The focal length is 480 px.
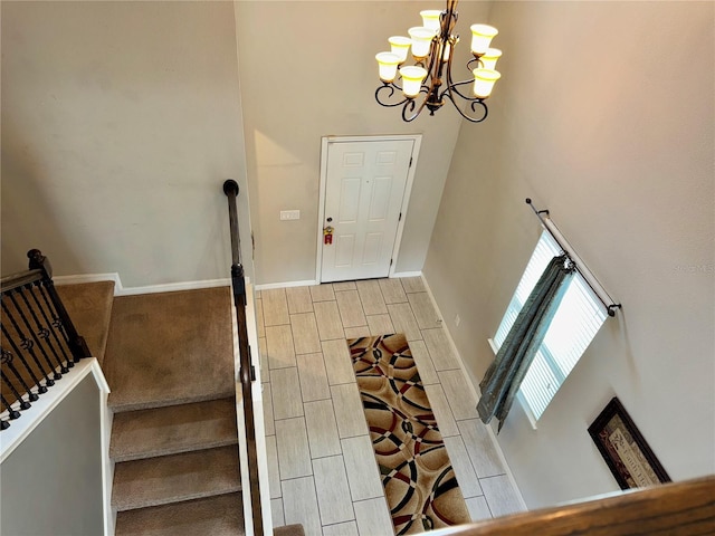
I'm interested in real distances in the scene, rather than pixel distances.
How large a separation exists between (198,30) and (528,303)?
9.15ft

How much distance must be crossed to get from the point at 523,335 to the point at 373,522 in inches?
77.8

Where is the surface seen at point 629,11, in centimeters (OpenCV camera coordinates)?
(155, -146, 273)

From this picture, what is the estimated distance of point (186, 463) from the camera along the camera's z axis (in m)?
3.19

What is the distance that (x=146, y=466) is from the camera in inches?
125

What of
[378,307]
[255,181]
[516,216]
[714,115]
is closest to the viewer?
[714,115]

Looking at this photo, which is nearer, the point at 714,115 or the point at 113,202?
the point at 714,115

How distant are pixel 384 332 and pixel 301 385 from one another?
120 centimetres

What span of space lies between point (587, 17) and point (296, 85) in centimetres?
241

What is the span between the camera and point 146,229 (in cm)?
342

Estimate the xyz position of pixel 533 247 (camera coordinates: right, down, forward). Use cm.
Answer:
(138, -16, 376)

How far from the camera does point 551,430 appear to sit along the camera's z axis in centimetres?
366

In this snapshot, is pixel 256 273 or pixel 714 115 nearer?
pixel 714 115

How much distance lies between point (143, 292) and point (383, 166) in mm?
2711

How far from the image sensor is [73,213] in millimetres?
3207

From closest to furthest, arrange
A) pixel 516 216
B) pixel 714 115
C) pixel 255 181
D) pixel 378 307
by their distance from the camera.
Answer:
pixel 714 115 < pixel 516 216 < pixel 255 181 < pixel 378 307

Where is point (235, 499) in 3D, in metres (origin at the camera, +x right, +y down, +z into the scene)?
(-0.82, 1.56, 3.22)

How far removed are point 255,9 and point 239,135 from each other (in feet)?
4.77

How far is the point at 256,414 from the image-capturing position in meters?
3.12

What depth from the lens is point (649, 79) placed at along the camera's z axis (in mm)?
2623

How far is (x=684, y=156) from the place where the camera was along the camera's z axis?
7.93ft

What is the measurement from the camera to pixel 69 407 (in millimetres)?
2584

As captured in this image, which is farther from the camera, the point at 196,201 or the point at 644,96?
the point at 196,201
